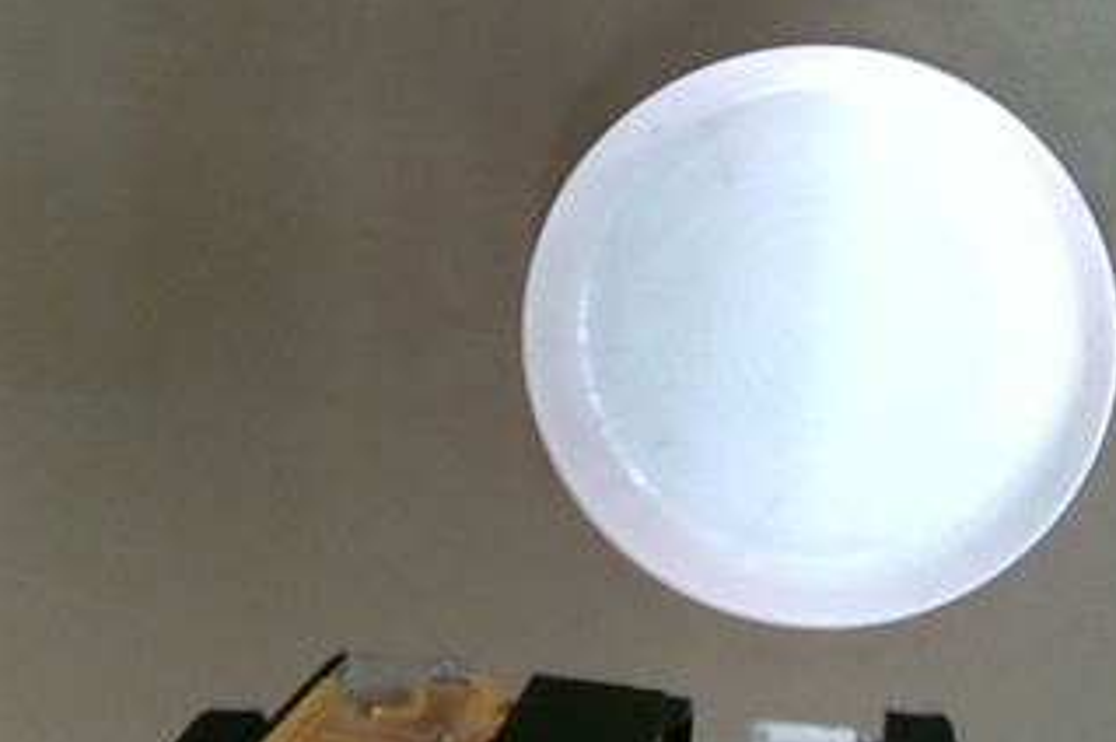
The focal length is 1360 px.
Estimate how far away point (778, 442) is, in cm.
44.6
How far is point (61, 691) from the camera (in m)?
0.509
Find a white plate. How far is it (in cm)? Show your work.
Pixel: (820, 309)
Endpoints: (822, 47), (822, 624)
Span in pixels = 624 - 47 = 577 px
True span: about 18.5 cm
Distance from the camera = focal length * true span / span in pixels = 1360 * 18.5 / 577 = 43.6 cm
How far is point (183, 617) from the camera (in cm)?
49.5
